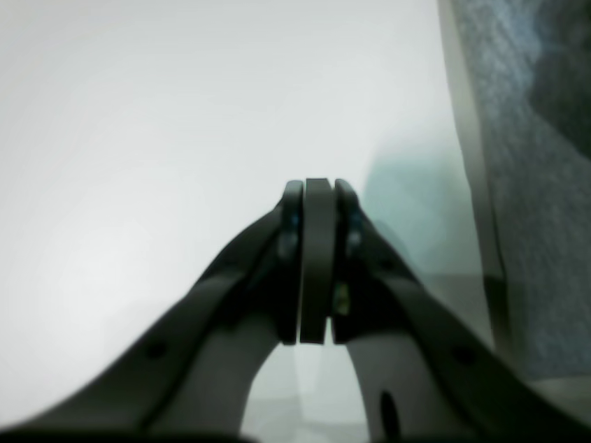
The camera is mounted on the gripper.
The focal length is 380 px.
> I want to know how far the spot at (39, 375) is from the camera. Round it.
Approx. 6 inches
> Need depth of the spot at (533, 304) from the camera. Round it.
Approx. 6 inches
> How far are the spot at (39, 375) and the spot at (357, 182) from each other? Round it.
Approx. 6 inches
